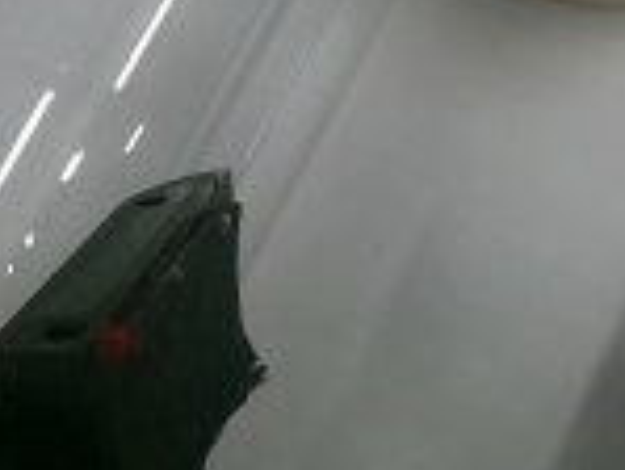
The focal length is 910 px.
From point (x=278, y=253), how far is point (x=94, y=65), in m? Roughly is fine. 0.04
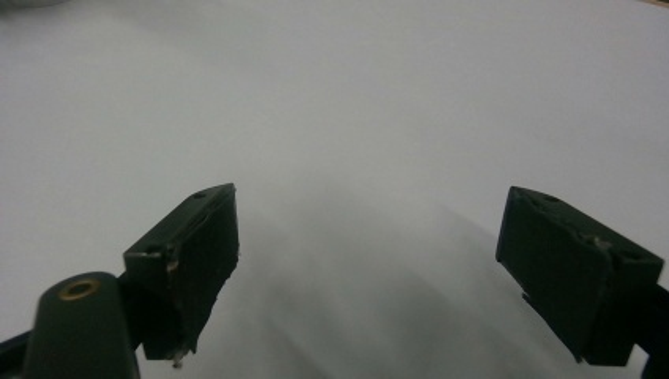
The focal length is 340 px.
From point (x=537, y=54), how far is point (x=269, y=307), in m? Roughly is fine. 0.25
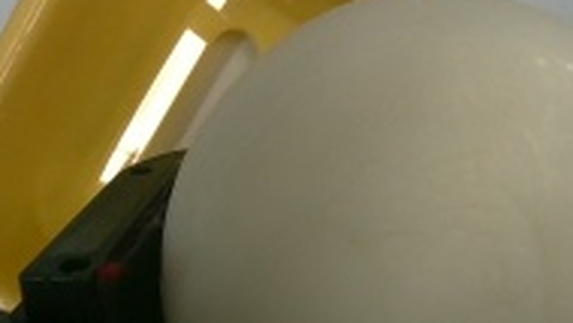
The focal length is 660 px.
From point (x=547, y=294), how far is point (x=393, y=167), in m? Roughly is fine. 0.02
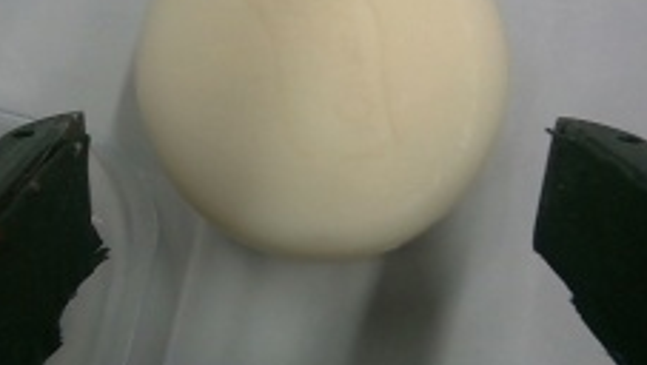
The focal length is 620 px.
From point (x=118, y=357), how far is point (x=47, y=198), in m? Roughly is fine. 0.07
